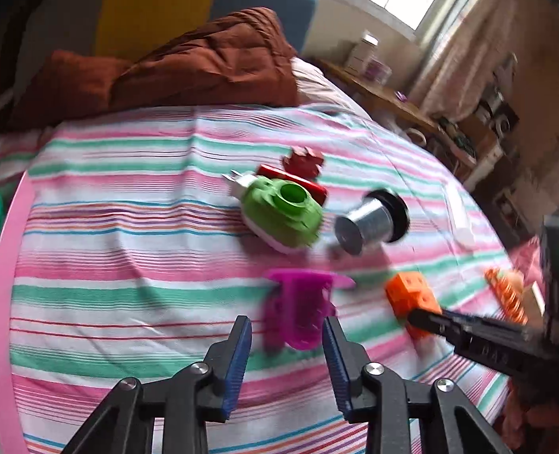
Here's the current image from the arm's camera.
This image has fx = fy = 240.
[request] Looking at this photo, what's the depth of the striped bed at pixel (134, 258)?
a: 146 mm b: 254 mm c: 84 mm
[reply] a
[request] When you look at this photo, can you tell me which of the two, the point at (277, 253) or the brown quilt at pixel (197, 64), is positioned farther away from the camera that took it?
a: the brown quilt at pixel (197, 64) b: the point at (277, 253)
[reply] a
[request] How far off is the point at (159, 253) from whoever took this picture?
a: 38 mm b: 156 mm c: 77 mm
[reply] b
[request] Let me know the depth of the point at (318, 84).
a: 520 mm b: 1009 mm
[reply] a
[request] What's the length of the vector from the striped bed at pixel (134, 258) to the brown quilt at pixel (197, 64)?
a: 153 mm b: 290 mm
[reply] b
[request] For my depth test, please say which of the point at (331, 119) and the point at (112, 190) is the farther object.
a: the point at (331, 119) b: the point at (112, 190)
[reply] a
